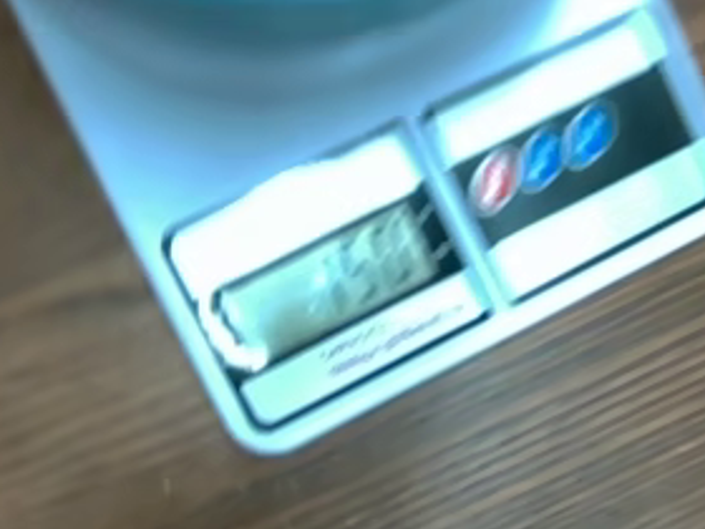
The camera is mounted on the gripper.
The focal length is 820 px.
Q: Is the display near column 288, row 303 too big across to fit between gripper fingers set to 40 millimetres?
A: No
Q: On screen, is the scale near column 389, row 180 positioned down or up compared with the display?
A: up
